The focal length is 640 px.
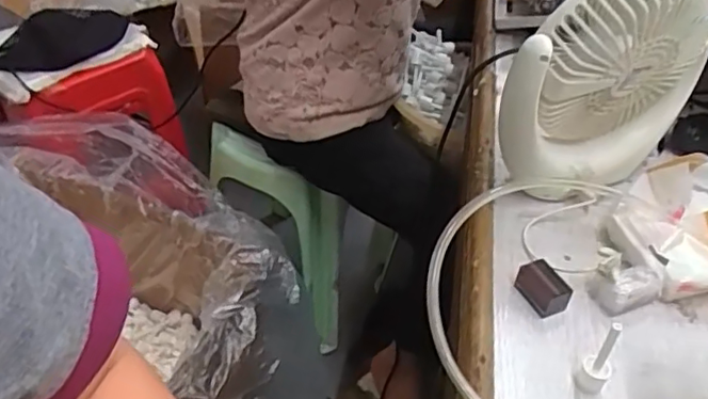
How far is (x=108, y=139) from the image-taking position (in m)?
1.026

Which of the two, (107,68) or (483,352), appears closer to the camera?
(483,352)

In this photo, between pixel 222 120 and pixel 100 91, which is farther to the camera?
pixel 100 91

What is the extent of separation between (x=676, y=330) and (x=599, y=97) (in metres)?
0.199

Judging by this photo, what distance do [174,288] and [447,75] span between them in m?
0.575

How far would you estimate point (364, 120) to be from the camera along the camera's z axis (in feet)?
3.205

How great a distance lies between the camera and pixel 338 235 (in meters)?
1.188

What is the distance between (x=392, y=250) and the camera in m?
1.438

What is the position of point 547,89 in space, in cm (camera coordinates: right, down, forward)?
(15.7, -8.9, 51.7)

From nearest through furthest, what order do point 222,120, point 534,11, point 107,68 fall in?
point 534,11 → point 222,120 → point 107,68

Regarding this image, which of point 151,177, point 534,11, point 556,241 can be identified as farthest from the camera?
point 151,177

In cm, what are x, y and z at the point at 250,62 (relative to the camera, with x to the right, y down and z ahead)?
(-15.8, -20.9, 97.1)

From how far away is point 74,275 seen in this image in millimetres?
280

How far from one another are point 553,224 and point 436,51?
595mm

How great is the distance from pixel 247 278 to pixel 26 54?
2.454 ft

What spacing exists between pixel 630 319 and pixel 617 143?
7.24 inches

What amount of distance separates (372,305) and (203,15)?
0.778 metres

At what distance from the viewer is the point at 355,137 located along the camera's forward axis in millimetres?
973

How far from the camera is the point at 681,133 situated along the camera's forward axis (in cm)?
70.0

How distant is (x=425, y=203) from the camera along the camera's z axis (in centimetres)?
92.6

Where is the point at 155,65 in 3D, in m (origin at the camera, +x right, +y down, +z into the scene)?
(-0.408, -0.274, 1.306)

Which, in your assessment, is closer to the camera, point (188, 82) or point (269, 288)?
point (269, 288)

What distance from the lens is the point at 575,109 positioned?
0.550 m
